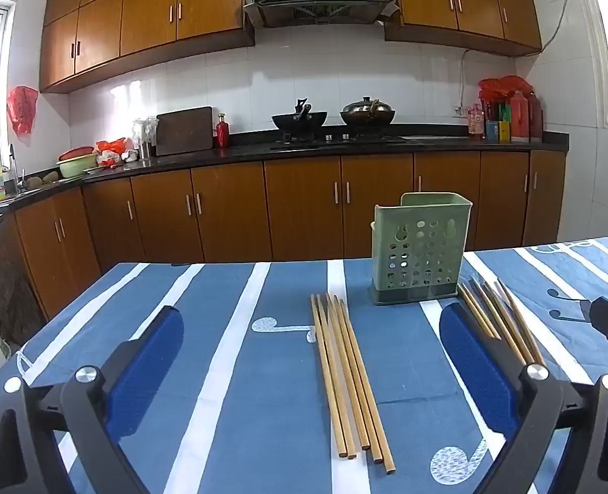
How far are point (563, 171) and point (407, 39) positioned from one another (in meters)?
1.376

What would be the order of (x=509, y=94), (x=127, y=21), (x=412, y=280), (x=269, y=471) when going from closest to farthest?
(x=269, y=471) < (x=412, y=280) < (x=127, y=21) < (x=509, y=94)

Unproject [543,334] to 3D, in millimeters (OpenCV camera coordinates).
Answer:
(303, 119, 294)

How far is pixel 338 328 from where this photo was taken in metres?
0.372

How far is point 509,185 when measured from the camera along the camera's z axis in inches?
58.45

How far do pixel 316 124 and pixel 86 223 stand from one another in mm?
1501

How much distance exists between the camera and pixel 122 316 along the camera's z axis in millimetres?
407

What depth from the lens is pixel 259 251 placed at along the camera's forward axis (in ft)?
5.315

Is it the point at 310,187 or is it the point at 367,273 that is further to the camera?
the point at 310,187

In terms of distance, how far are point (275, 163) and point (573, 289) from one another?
1.326m

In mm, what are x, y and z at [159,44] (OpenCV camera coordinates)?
(-860, -1158, 1369)

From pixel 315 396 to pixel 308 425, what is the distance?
0.121ft

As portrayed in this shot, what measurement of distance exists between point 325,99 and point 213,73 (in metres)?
0.784

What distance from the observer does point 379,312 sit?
405mm

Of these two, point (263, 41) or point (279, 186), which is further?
point (263, 41)

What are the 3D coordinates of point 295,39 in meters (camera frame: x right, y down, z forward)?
(-0.066, -1.359, 1.699)

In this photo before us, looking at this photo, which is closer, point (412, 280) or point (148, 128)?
point (412, 280)

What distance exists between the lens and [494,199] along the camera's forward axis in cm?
151.8

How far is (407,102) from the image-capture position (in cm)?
184.4

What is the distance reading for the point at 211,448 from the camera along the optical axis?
217 millimetres

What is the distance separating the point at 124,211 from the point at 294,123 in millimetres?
1079

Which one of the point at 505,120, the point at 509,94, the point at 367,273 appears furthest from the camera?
the point at 505,120

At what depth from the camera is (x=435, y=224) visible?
37.0 cm
